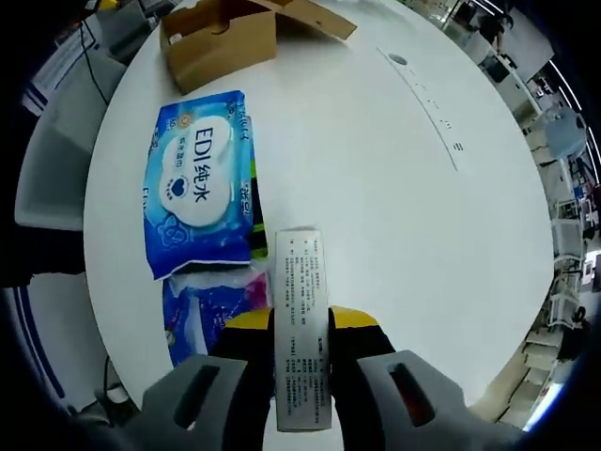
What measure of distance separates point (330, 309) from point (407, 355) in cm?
5.2

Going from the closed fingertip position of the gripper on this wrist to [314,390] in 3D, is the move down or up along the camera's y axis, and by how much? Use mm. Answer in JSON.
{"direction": "down", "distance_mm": 24}

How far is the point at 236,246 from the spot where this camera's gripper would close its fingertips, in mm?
71

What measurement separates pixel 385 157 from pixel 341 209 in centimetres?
8.6

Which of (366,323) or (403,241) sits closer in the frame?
(366,323)

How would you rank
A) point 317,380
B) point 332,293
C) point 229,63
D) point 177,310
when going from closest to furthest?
point 317,380 < point 177,310 < point 332,293 < point 229,63

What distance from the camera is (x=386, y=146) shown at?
0.207 metres

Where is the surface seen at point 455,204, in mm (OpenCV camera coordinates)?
(202, -23, 200)

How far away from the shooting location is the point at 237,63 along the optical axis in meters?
0.205

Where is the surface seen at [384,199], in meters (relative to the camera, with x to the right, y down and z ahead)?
(0.087, -0.024, 0.194)

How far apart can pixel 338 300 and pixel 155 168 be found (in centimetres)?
22.1

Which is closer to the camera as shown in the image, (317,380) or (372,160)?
(317,380)

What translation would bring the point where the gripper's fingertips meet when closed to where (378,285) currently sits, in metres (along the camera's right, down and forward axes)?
(0.065, 0.006, 0.049)

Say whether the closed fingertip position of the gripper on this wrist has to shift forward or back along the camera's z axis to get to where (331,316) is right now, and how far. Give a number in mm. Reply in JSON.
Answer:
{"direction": "back", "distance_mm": 32}

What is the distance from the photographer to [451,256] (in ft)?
0.615

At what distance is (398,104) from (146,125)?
36.7 cm

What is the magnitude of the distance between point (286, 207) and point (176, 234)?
105 mm

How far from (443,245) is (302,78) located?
283 millimetres

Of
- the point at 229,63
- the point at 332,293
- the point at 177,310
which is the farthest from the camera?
the point at 229,63

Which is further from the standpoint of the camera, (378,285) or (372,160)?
(372,160)

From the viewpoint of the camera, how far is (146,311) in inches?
6.06

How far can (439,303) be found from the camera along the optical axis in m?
0.176

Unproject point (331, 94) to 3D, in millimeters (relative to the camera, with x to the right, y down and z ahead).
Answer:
(38, -167, 217)

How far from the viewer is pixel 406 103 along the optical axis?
226 millimetres

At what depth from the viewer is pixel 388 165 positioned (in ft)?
0.662

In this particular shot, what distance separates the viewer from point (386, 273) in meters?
0.180

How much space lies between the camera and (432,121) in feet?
0.736
